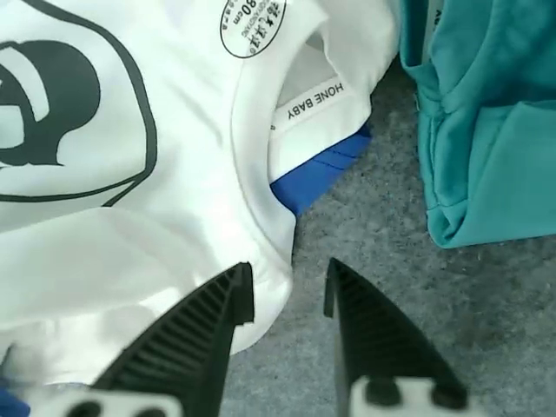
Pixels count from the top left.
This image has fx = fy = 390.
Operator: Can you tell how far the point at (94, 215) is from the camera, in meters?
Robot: ~0.142 meters
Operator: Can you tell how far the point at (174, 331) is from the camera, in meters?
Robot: ~0.096 meters
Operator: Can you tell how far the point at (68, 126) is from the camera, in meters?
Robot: ~0.162 meters
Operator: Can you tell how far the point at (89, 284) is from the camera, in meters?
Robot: ~0.130 meters
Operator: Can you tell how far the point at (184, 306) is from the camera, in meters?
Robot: ~0.105 meters
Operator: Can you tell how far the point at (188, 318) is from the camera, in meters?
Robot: ~0.101 meters
